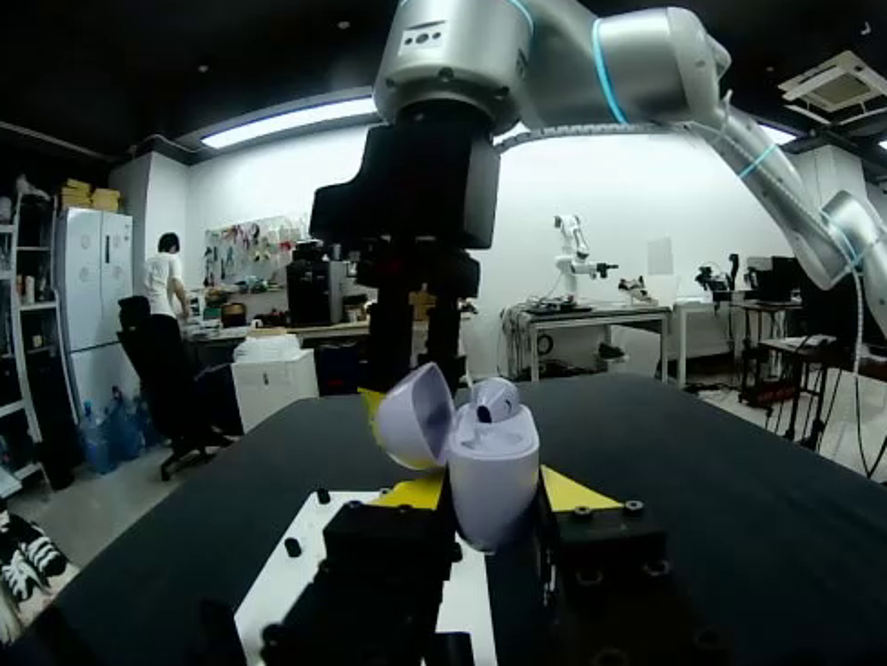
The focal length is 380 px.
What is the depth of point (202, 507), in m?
0.26
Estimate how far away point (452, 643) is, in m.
0.12
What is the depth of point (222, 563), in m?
0.19
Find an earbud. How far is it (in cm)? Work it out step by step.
Position in the image: (496, 400)
Edge pixels: (470, 400), (519, 400)
Apparent span = 519 - 470 = 49 px
Physical span ≈ 1.5 cm
Depth = focal length · physical span / apparent span = 380 · 1.5 / 49 = 11.6 cm
